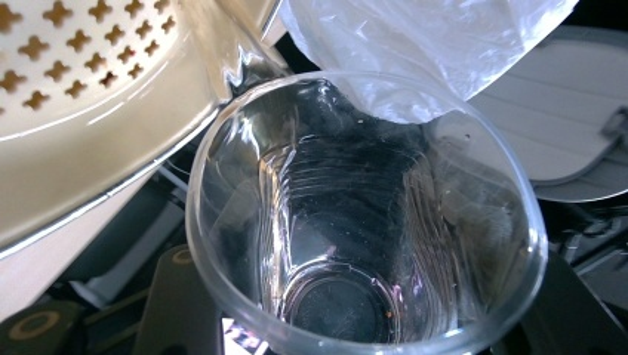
From this vantage point, how far off is pixel [501, 82]? [centimeters] No need to be exact. Digits only. Answer: 36
How far into the scene is pixel [492, 104], counting from the camera? [centimeters] No need to be exact. Digits only. Answer: 36
Tell me the distance from the camera to pixel [539, 169]. [centimeters] No need to be exact. Digits only. Answer: 31
Estimate the real-world distance between pixel [511, 99] and pixel [492, 104]. [centimeters] No need to be exact. Digits only. Answer: 2
Give me the depth of pixel [576, 27]. [centimeters] No need to be exact. Digits only. Answer: 34
How far is pixel [525, 58] from where the picture was taken? [centimeters] No need to be exact. Digits only. Answer: 36
Find the real distance, not the image one, between pixel [542, 161] and pixel [525, 58]. [centimeters] No need to be exact. Digits only. Answer: 13
